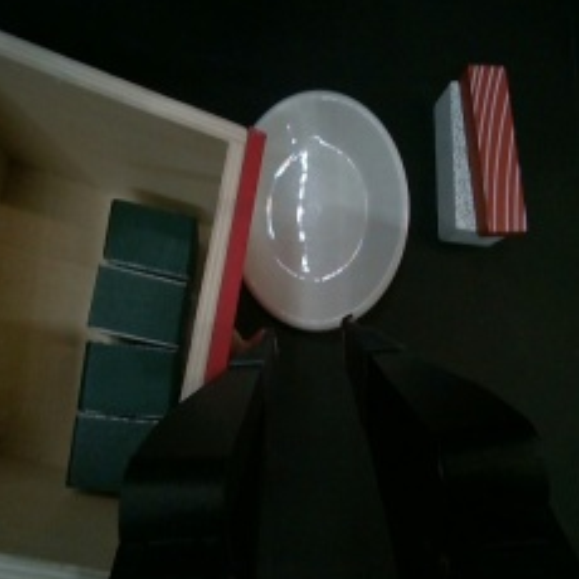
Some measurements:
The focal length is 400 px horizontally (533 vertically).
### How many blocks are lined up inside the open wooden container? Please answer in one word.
Four

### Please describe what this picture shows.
The picture shows a black gripper above a dark surface, with a white round dish, an open wooden container holding a row of dark green blocks, and a red striped block resting against a grey speckled one.

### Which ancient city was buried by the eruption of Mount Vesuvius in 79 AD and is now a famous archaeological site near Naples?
Pompeii

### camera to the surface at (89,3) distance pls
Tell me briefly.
Looks like 234 millimeters.

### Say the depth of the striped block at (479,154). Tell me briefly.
The depth is 221 millimeters.

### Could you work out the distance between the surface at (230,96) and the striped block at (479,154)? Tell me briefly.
Around 149 millimeters, point to point.

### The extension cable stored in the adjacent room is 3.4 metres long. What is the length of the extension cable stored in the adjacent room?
The extension cable is 3.4 metres long.

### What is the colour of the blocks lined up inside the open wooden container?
Dark green

